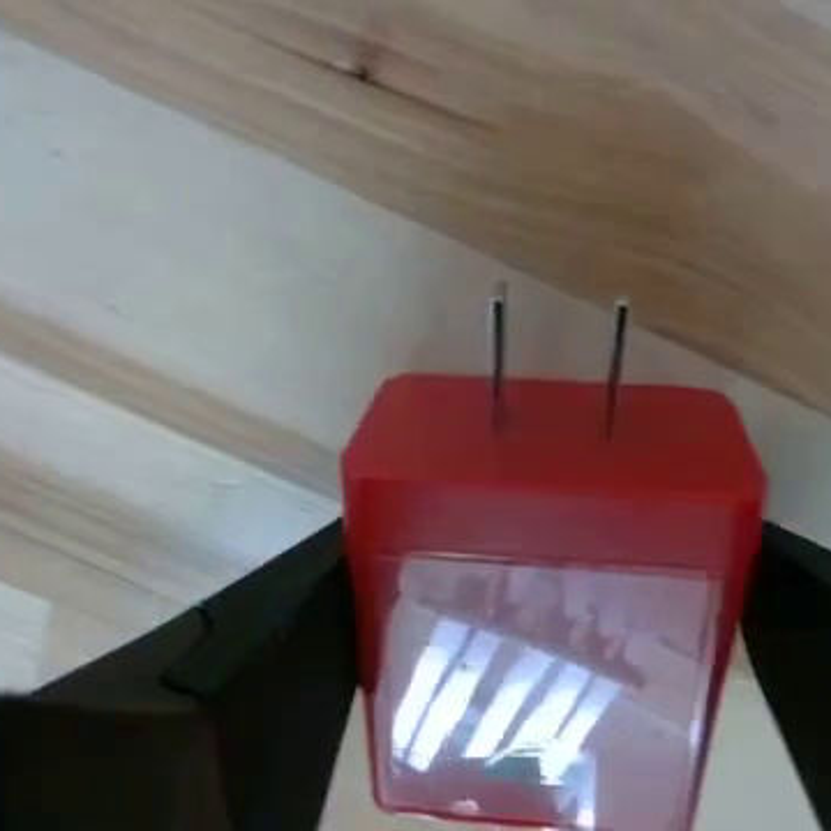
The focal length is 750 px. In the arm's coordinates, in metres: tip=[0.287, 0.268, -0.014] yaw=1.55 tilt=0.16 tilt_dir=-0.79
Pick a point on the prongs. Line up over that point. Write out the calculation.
Prongs: at (497, 365)
Where the gripper would land: (556, 544)
Error right in the picture ≈ -0.009 m
Error up in the picture ≈ 0.030 m
Picture right, in the arm's axes = (cos(yaw), sin(yaw)) = (cos(1.55), sin(1.55)) = (0.021, 1.000)
Picture up, in the arm's axes = (-sin(yaw), cos(yaw)) = (-1.000, 0.021)
Move = error right · picture right + error up · picture up = -0.009 · (0.021, 1.000) + 0.030 · (-1.000, 0.021) = (-0.030, -0.008) m
Target = tip + move = (0.287, 0.268) + (-0.030, -0.008) = (0.257, 0.260) m
Length of the move = √((-0.030)² + (-0.008)²) = 0.031 m
Lined up before the move (within 0.02 m)? 0.031 ≥ 0.02, so no
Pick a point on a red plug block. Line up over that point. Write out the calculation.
Red plug block: at (550, 575)
Where the gripper would land: (556, 544)
Error right in the picture ≈ 0.000 m
Error up in the picture ≈ 0.013 m, ignoring height (the point only appears below the landing spot because of the viewpoint)
Picture right, in the arm's axes = (cos(yaw), sin(yaw)) = (cos(1.55), sin(1.55)) = (0.021, 1.000)
Picture up, in the arm's axes = (-sin(yaw), cos(yaw)) = (-1.000, 0.021)
Move = error right · picture right + error up · picture up = 0.000 · (0.021, 1.000) + 0.013 · (-1.000, 0.021) = (-0.013, 0.000) m
Target = tip + move = (0.287, 0.268) + (-0.013, 0.000) = (0.274, 0.268) m
Length of the move = √((-0.013)² + 0.000²) = 0.013 m
Lined up before the move (within 0.02 m)? 0.013 < 0.02, so yes
